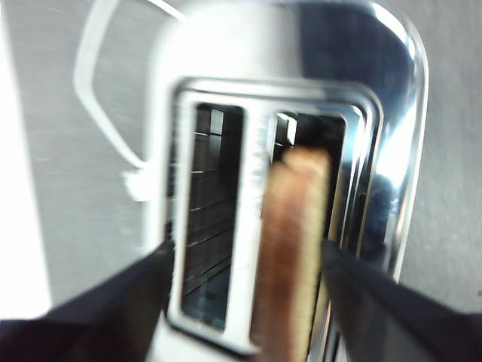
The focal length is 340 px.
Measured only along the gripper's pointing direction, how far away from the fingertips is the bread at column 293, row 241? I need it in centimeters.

around 4.7 centimeters

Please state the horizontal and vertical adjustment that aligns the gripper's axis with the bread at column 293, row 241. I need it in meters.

0.025 meters right and 0.024 meters down

